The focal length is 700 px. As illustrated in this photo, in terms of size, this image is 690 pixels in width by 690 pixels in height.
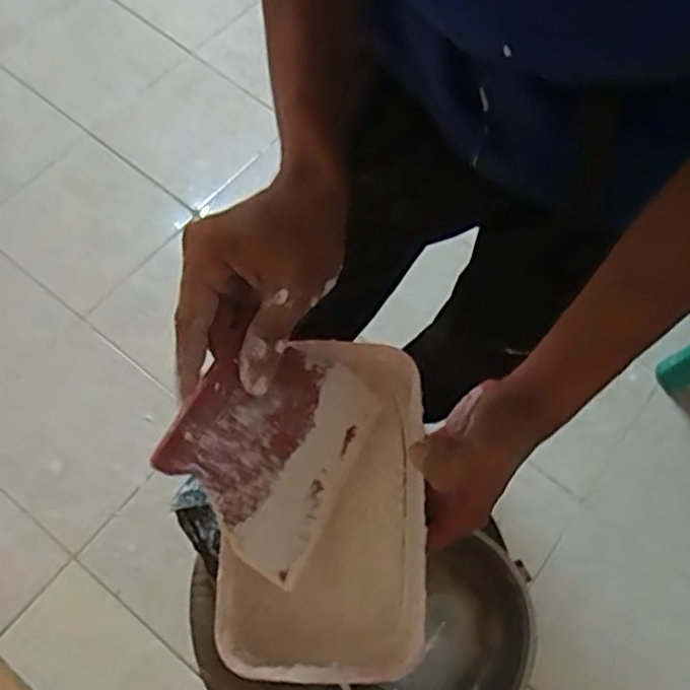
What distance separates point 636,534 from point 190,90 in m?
1.267

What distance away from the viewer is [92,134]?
4.741 ft

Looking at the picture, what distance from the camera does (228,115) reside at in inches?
60.13

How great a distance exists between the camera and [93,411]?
1.236 metres

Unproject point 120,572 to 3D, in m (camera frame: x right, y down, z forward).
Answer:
(-0.358, 0.363, 1.118)

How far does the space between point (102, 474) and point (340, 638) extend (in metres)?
0.876

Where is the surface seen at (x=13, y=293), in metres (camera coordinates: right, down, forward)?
(-0.626, -0.097, 1.327)

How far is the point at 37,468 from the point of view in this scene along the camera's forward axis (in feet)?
3.833

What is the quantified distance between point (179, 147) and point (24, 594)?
90.0 cm

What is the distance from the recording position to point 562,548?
3.727 ft

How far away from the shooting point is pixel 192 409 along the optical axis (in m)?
0.346

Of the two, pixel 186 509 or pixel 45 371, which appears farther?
pixel 45 371

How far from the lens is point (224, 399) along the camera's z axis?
360 mm

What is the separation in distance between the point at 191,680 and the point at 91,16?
1.434 meters

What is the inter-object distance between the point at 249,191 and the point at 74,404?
1.841ft

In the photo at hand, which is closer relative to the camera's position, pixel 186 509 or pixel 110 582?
pixel 186 509

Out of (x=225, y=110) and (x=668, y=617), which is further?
(x=225, y=110)

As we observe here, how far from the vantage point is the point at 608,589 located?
1124 millimetres

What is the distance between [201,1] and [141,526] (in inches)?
49.06

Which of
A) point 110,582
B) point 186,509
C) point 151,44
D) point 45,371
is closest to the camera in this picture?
point 186,509

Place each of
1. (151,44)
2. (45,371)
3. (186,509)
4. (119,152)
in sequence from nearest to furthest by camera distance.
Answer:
(186,509) → (45,371) → (119,152) → (151,44)

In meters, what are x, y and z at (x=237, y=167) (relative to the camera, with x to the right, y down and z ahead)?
(-0.225, -0.372, 1.473)

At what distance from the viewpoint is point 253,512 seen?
36.2 cm
